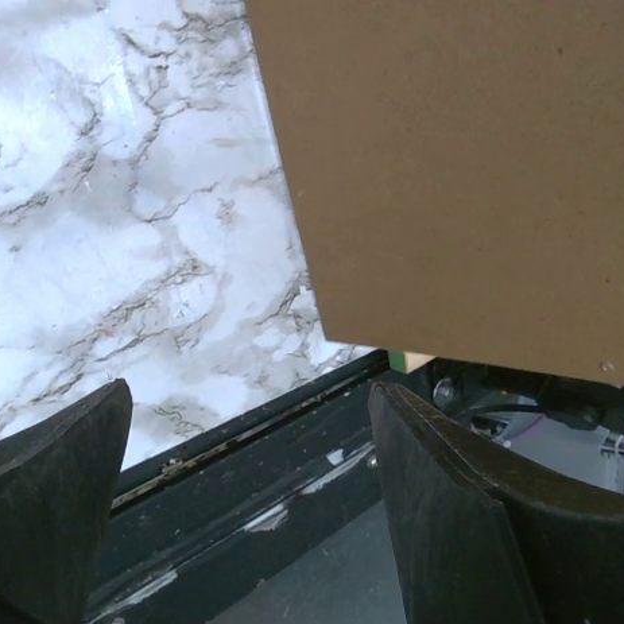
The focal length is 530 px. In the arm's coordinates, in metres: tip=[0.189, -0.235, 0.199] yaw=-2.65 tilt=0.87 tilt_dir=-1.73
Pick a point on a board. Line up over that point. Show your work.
Board: at (489, 175)
Spot straight below the gripper: (74, 306)
Gap right in the picture ≈ 0.158 m
Gap up in the picture ≈ 0.067 m
Picture right, in the arm's axes = (cos(yaw), sin(yaw)) = (cos(-2.65), sin(-2.65)) = (-0.882, -0.472)
Picture up, in the arm's axes = (-sin(yaw), cos(yaw)) = (0.472, -0.882)
Move = gap right × picture right + gap up × picture up = 0.158 × (-0.882, -0.472) + 0.067 × (0.472, -0.882) = (-0.108, -0.134) m
New position = tip + move = (0.189, -0.235) + (-0.108, -0.134) = (0.081, -0.369) m
Length of the move = √((-0.108)² + (-0.134)²) = 0.172 m
Lined up to begin with (within 0.02 m)? 0.172 ≥ 0.02, so no
